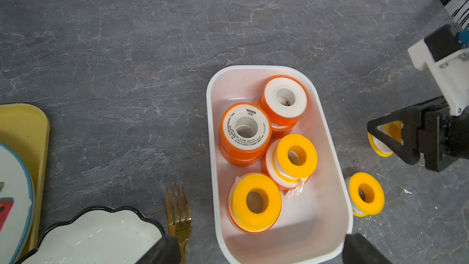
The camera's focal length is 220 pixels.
which closer to hand, the gold fork or the yellow tray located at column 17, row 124 = The gold fork.
gripper-frame in-plane end effector move to the scalloped dish located at column 86, row 251 = 19cm to the left, 14cm down.
the scalloped dish located at column 86, row 251 range from camera = 23cm.
